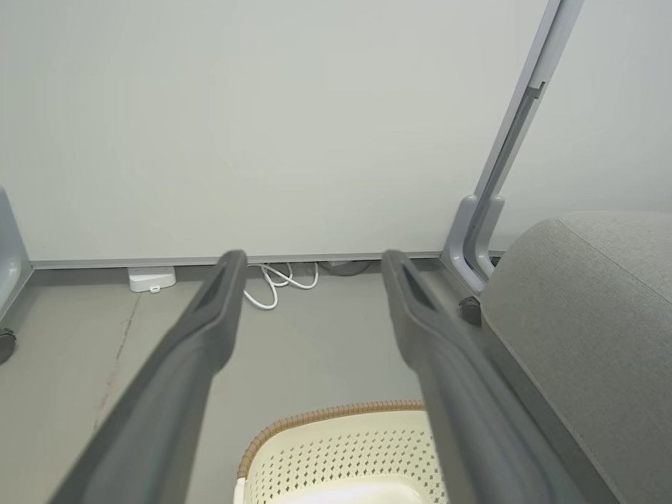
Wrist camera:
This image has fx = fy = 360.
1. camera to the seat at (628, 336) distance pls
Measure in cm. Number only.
43.8
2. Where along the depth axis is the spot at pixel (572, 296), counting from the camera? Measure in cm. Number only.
51.4
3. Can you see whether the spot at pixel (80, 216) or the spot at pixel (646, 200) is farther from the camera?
spot at pixel (646, 200)
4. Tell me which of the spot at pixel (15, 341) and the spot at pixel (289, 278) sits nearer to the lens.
spot at pixel (15, 341)
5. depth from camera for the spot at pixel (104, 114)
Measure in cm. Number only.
55.8
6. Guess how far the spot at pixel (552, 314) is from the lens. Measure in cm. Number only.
54.2
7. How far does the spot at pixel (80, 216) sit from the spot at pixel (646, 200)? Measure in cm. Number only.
140.3
